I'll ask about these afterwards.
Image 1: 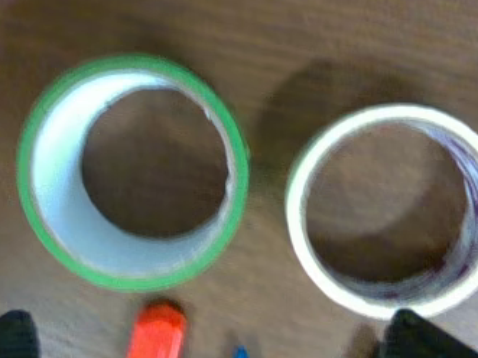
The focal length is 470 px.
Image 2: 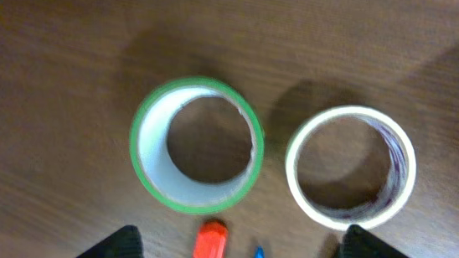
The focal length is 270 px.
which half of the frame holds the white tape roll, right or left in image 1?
right
